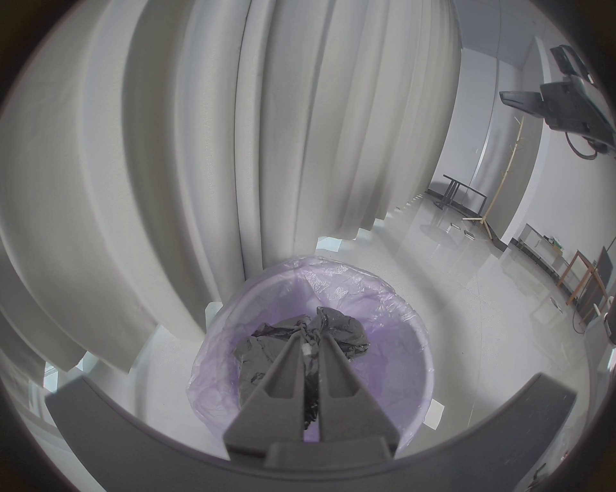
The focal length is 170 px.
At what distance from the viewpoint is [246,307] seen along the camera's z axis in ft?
0.569

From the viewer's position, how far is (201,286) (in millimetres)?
325

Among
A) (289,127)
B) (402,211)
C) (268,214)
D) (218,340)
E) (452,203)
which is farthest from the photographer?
(452,203)

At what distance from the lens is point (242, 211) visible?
0.795 ft

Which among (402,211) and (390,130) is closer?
(390,130)

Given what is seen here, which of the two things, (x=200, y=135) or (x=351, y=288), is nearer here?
(x=200, y=135)

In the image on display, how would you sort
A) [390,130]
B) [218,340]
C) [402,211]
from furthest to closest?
[402,211]
[390,130]
[218,340]

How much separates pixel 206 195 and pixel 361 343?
234mm

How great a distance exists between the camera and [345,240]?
77.4cm

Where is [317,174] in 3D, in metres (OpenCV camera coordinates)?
(0.027, -0.186, 0.410)

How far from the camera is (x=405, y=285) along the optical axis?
575mm

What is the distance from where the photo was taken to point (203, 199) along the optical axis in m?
0.195

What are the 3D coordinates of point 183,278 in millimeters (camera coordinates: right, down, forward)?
(-211, 57, 242)

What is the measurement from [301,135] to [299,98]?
0.194 feet

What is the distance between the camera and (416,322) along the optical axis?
175 mm

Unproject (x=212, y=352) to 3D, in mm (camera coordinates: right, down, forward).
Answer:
(-93, 104, 131)

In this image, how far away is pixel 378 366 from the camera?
0.603ft

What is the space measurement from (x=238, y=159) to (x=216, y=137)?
0.041m

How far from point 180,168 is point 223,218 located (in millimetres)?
102

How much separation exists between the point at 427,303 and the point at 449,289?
0.176 metres

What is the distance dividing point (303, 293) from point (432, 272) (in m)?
0.712

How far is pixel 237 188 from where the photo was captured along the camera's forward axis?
21.9 centimetres

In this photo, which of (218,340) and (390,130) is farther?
(390,130)
